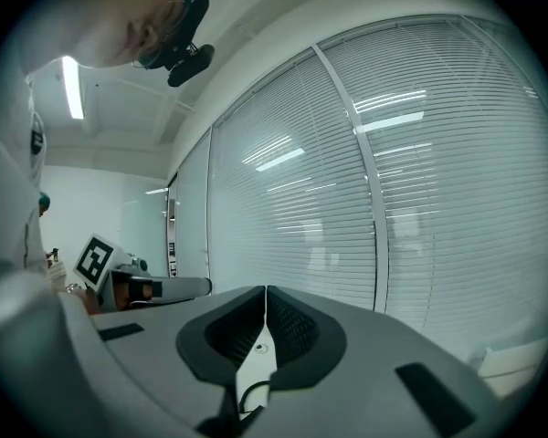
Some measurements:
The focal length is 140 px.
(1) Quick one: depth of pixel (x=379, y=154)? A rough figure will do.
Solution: 372 mm
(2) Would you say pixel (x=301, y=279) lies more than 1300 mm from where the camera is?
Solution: no
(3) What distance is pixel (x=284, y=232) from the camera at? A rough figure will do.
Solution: 603 mm
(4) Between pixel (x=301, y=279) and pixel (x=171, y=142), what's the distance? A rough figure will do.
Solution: 3664 mm
